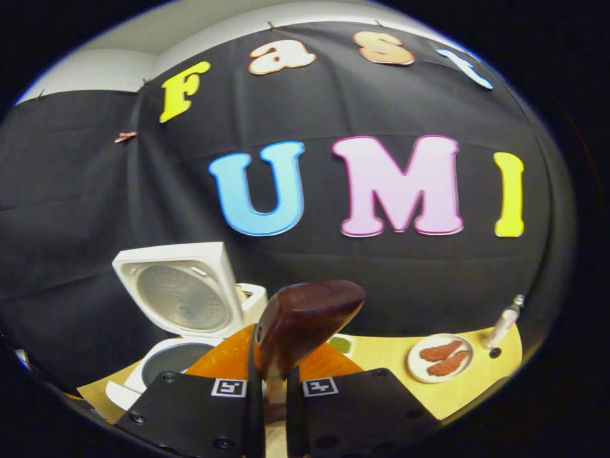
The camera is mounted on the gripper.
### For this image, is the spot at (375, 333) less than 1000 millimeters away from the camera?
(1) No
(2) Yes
(2) Yes

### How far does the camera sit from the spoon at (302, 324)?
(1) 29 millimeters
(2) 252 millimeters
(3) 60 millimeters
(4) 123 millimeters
(3) 60 millimeters

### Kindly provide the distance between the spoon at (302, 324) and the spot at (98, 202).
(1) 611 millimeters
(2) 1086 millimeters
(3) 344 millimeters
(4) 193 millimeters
(2) 1086 millimeters

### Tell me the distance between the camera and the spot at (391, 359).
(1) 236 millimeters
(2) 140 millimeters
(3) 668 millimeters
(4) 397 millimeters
(4) 397 millimeters

